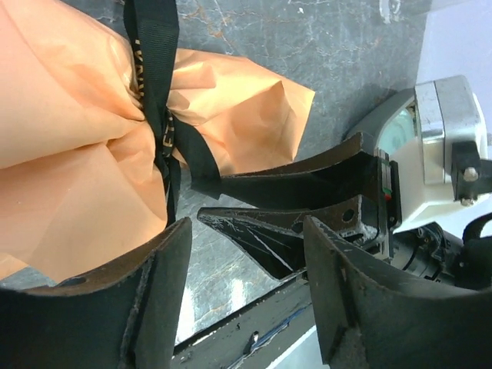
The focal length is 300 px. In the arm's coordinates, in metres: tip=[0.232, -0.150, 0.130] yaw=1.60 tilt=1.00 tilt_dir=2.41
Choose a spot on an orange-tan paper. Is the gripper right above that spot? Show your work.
Orange-tan paper: at (82, 200)
Where the gripper would land: (164, 196)
Offset right in the image ~ -0.060 m
Offset up in the image ~ 0.017 m
Image right, in the arm's axes = (cos(yaw), sin(yaw)) = (cos(1.60), sin(1.60)) = (-0.029, 1.000)
Image up, in the arm's axes = (-sin(yaw), cos(yaw)) = (-1.000, -0.029)
Move = offset right * image right + offset up * image up = -0.060 * (-0.029, 1.000) + 0.017 * (-1.000, -0.029) = (-0.015, -0.060) m
Target = tip + move = (0.232, -0.150) + (-0.015, -0.060) = (0.217, -0.210) m
Distance to move = sqrt((-0.015)**2 + (-0.060)**2) = 0.062 m
Lined up (within 0.02 m)? 0.062 >= 0.02, so no
